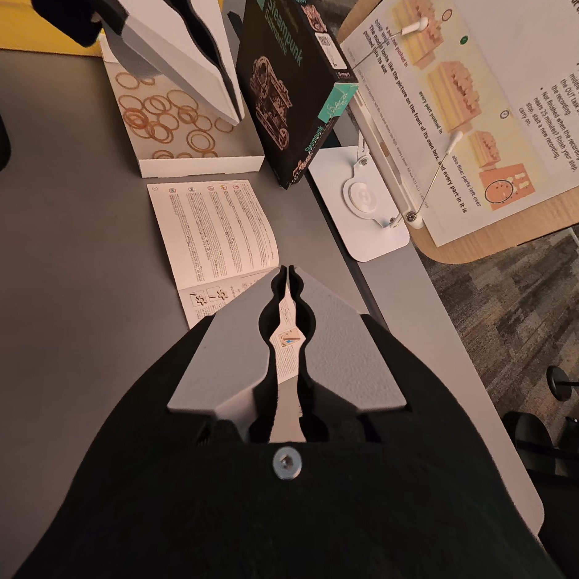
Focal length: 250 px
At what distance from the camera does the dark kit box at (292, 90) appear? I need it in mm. 305 mm.
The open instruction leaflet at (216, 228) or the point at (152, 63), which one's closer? The point at (152, 63).
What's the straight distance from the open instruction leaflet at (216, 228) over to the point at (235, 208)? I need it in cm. 4.7 cm.
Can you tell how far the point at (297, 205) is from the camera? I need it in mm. 411 mm.
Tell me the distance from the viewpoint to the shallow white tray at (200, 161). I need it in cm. 33.0 cm.
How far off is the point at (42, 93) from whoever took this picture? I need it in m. 0.303 m.
